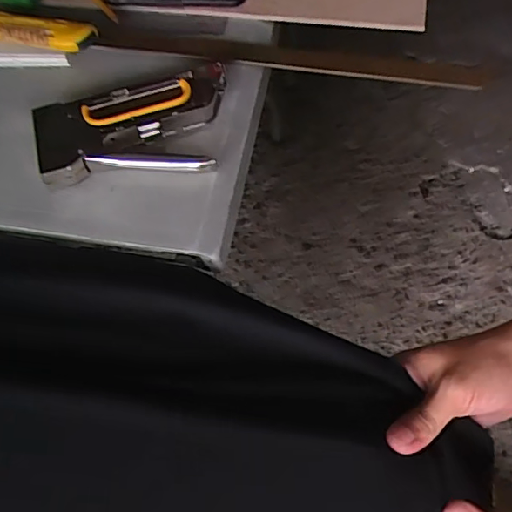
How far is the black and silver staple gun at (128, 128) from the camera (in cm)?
46.9
